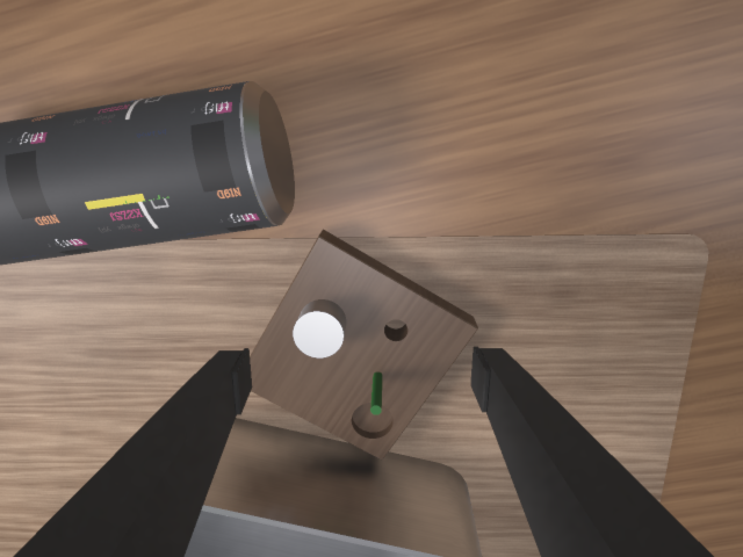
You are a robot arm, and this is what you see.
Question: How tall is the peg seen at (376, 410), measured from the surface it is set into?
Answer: 1.1 inches

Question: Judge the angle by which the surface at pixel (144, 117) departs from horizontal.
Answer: 45°

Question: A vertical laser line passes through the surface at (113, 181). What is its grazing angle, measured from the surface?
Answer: 89°

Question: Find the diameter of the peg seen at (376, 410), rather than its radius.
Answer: 0.2 inches

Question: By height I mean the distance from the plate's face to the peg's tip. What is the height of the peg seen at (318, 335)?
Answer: 0.6 inches

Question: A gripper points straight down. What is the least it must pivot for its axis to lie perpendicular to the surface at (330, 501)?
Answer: 90°

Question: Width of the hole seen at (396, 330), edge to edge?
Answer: 0.4 inches

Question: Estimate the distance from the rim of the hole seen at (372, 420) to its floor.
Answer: 0.2 inches

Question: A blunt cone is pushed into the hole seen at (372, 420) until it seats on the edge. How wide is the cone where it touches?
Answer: 0.8 inches

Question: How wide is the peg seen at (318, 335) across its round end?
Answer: 0.8 inches

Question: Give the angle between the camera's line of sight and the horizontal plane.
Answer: 72°

